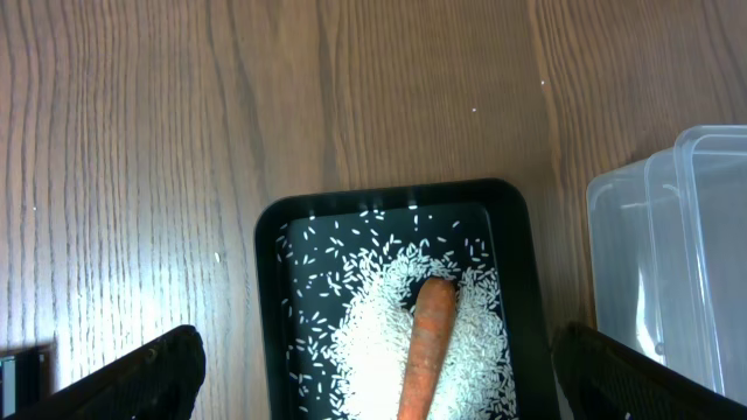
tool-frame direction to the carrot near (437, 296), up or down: down
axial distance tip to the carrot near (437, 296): 14.0cm
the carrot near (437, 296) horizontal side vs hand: right
